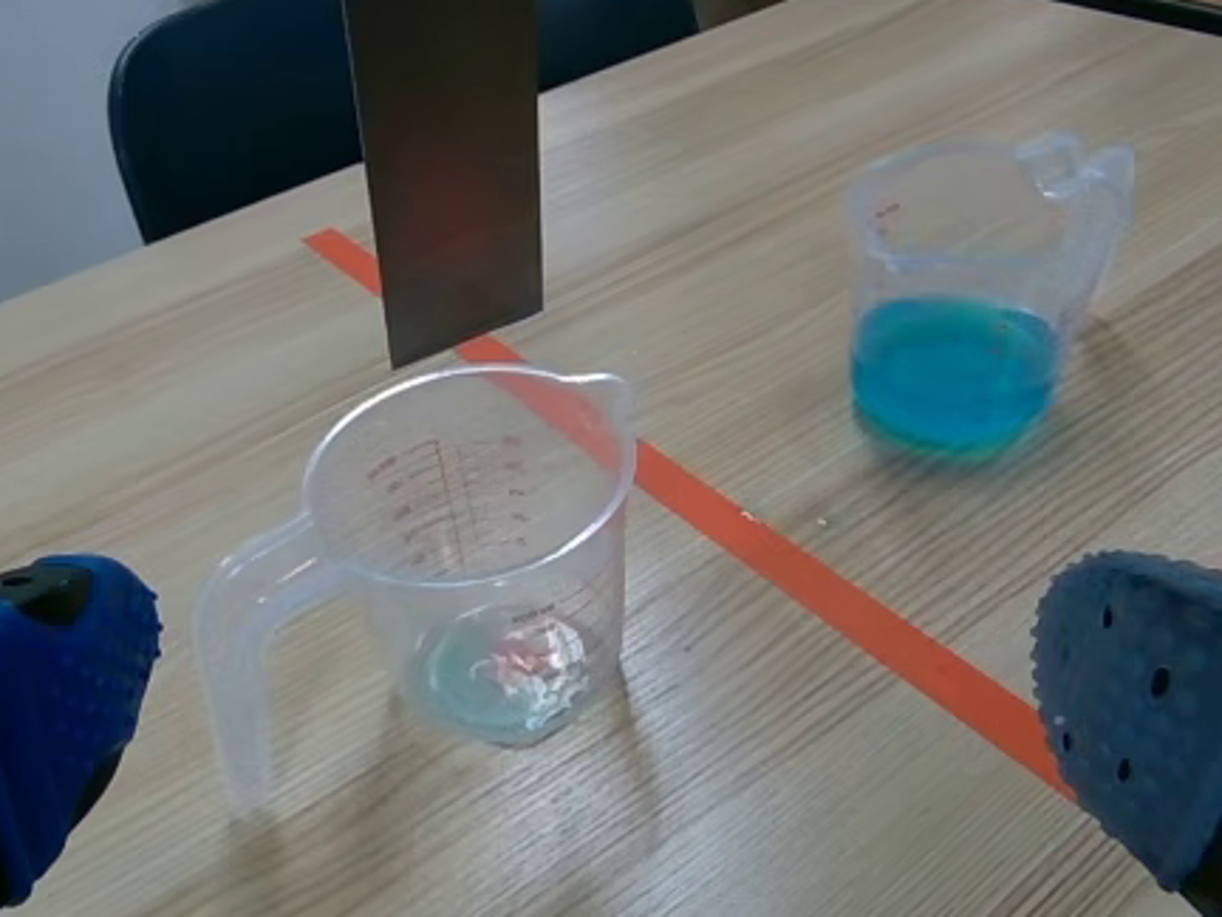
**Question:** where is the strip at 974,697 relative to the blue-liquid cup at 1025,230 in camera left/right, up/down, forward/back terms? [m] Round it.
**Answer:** left by 0.06 / down by 0.17 / back by 0.09

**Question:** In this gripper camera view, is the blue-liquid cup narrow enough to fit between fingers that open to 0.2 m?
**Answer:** yes

